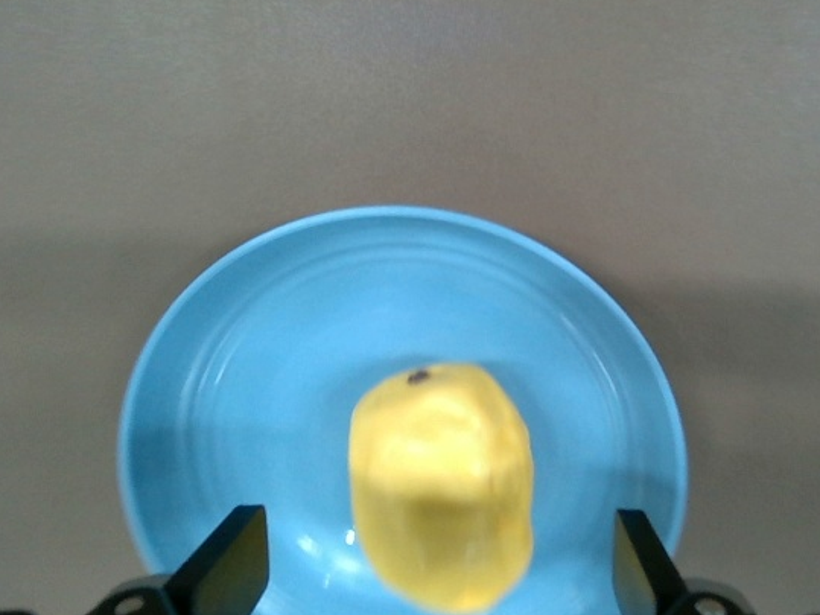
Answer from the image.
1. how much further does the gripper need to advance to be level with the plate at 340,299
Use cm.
5.1
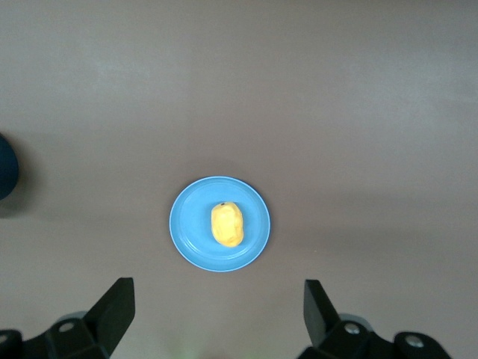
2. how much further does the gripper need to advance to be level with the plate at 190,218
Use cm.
41.8
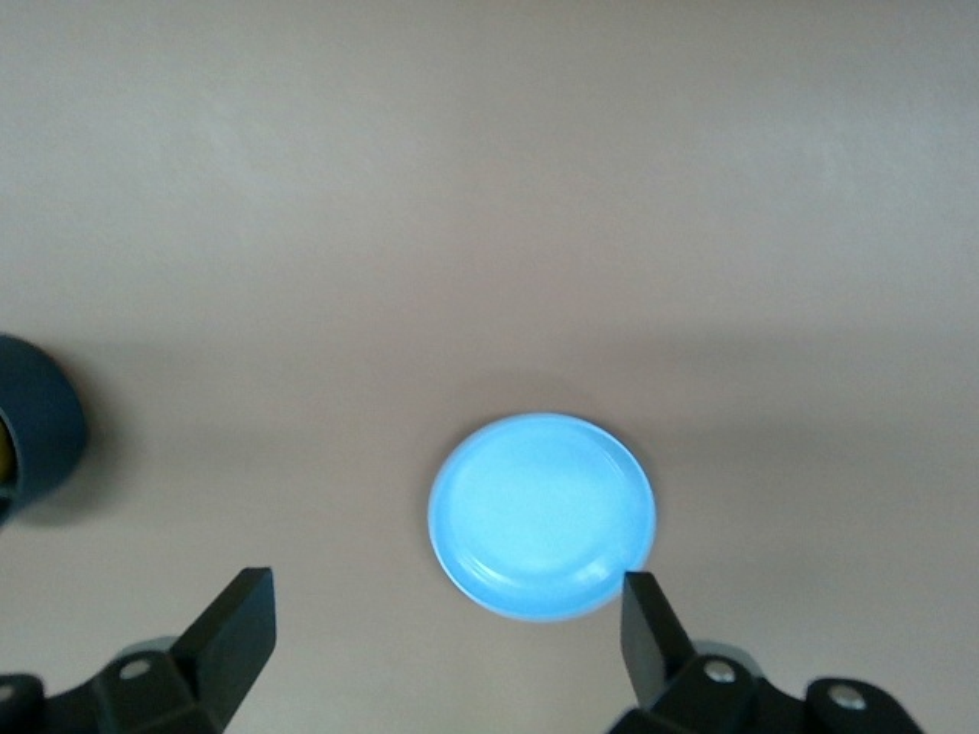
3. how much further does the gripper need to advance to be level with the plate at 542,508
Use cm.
36.5
